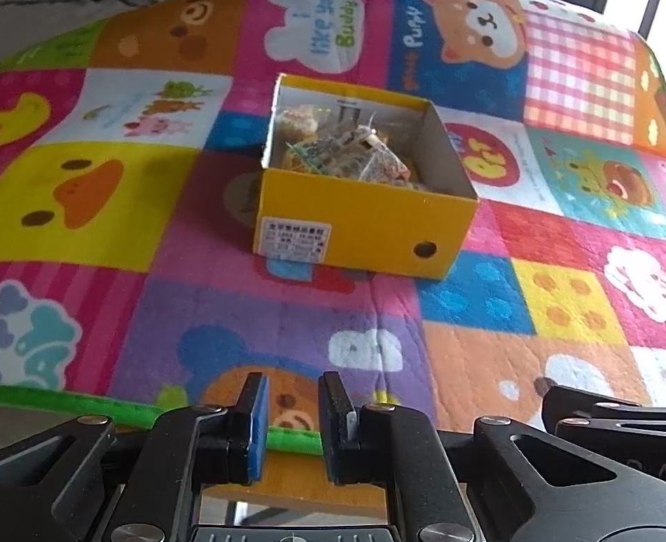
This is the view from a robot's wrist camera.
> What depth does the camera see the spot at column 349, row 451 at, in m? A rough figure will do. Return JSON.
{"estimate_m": 0.10}
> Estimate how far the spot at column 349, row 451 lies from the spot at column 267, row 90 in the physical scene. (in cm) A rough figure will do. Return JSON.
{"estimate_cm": 59}
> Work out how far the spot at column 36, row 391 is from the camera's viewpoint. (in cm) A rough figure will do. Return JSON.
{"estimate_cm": 27}
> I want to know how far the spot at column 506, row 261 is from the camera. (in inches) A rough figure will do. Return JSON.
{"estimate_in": 18}
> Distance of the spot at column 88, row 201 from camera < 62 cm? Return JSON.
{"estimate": true}
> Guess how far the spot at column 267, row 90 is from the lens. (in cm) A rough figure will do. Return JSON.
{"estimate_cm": 62}
